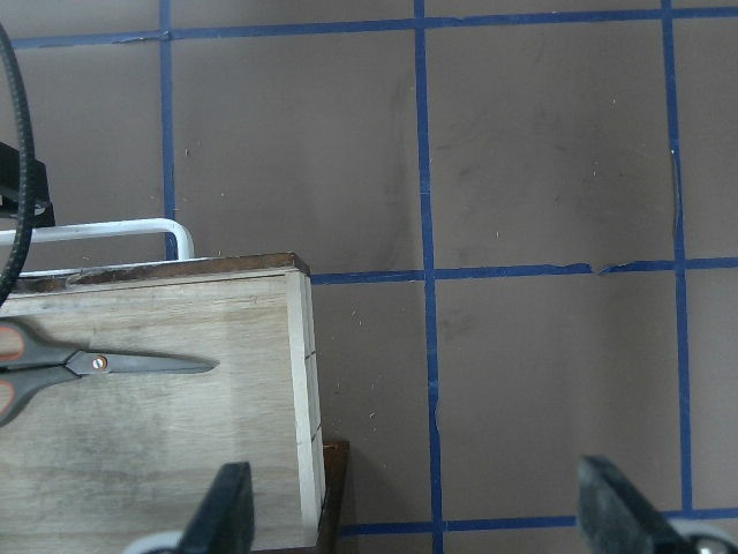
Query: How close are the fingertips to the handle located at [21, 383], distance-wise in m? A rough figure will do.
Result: about 0.26 metres
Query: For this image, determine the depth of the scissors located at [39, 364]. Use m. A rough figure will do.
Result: about 0.32 metres
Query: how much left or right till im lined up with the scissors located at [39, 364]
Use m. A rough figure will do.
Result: 0.21 metres to the left
